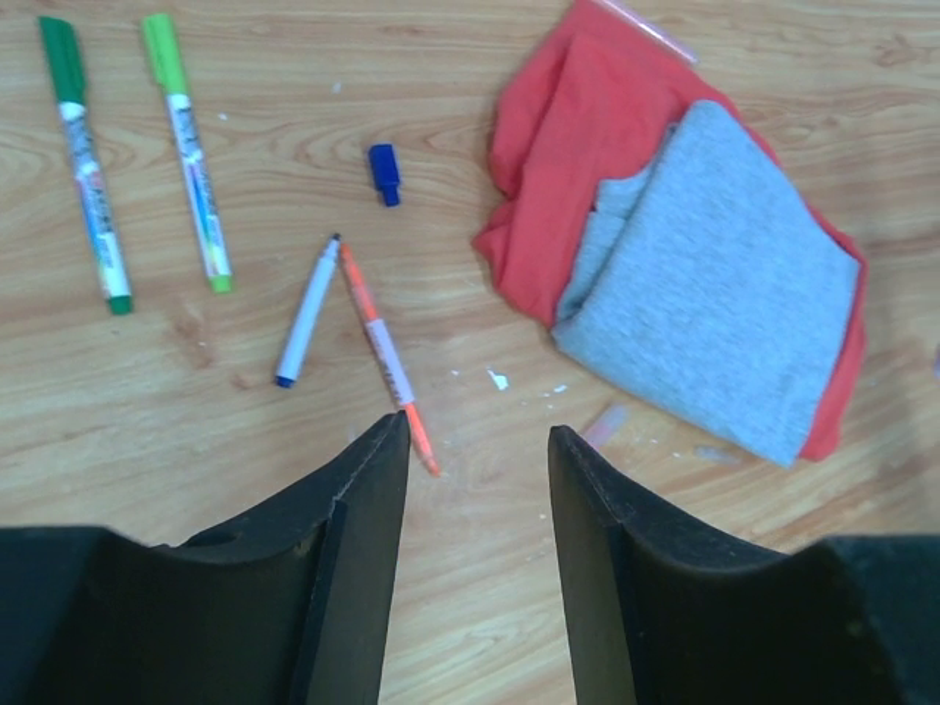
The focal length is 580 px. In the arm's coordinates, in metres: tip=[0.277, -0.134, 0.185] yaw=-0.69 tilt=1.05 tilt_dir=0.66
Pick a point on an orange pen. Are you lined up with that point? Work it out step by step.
Orange pen: at (385, 353)
Spot straight below the gripper: (361, 430)
Error right in the picture ≈ 0.010 m
Error up in the picture ≈ 0.042 m
Picture right, in the arm's axes = (cos(yaw), sin(yaw)) = (cos(-0.69), sin(-0.69)) = (0.771, -0.637)
Picture up, in the arm's axes = (-sin(yaw), cos(yaw)) = (0.637, 0.771)
Move = error right · picture right + error up · picture up = 0.010 · (0.771, -0.637) + 0.042 · (0.637, 0.771) = (0.034, 0.026) m
Goal = tip + move = (0.277, -0.134) + (0.034, 0.026) = (0.311, -0.108) m
Distance to move = √(0.034² + 0.026²) = 0.043 m
Lined up (within 0.02 m)? 0.043 ≥ 0.02, so no
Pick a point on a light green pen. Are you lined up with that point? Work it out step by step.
Light green pen: at (188, 149)
Spot straight below the gripper: (361, 430)
Error right in the picture ≈ -0.095 m
Error up in the picture ≈ 0.134 m
Picture right, in the arm's axes = (cos(yaw), sin(yaw)) = (cos(-0.69), sin(-0.69)) = (0.771, -0.637)
Picture up, in the arm's axes = (-sin(yaw), cos(yaw)) = (0.637, 0.771)
Move = error right · picture right + error up · picture up = -0.095 · (0.771, -0.637) + 0.134 · (0.637, 0.771) = (0.012, 0.164) m
Goal = tip + move = (0.277, -0.134) + (0.012, 0.164) = (0.289, 0.030) m
Distance to move = √(0.012² + 0.164²) = 0.164 m
Lined up (within 0.02 m)? 0.164 ≥ 0.02, so no
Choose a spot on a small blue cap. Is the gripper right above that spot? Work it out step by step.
Small blue cap: at (385, 172)
Spot straight below the gripper: (361, 430)
Error right in the picture ≈ 0.003 m
Error up in the picture ≈ 0.141 m
Picture right, in the arm's axes = (cos(yaw), sin(yaw)) = (cos(-0.69), sin(-0.69)) = (0.771, -0.637)
Picture up, in the arm's axes = (-sin(yaw), cos(yaw)) = (0.637, 0.771)
Move = error right · picture right + error up · picture up = 0.003 · (0.771, -0.637) + 0.141 · (0.637, 0.771) = (0.092, 0.107) m
Goal = tip + move = (0.277, -0.134) + (0.092, 0.107) = (0.369, -0.027) m
Distance to move = √(0.092² + 0.107²) = 0.141 m
Lined up (within 0.02 m)? 0.141 ≥ 0.02, so no
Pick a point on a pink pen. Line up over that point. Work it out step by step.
Pink pen: at (648, 24)
Spot straight below the gripper: (361, 430)
Error right in the picture ≈ 0.184 m
Error up in the picture ≈ 0.292 m
Picture right, in the arm's axes = (cos(yaw), sin(yaw)) = (cos(-0.69), sin(-0.69)) = (0.771, -0.637)
Picture up, in the arm's axes = (-sin(yaw), cos(yaw)) = (0.637, 0.771)
Move = error right · picture right + error up · picture up = 0.184 · (0.771, -0.637) + 0.292 · (0.637, 0.771) = (0.328, 0.108) m
Goal = tip + move = (0.277, -0.134) + (0.328, 0.108) = (0.605, -0.026) m
Distance to move = √(0.328² + 0.108²) = 0.345 m
Lined up before the move (within 0.02 m)? 0.345 ≥ 0.02, so no
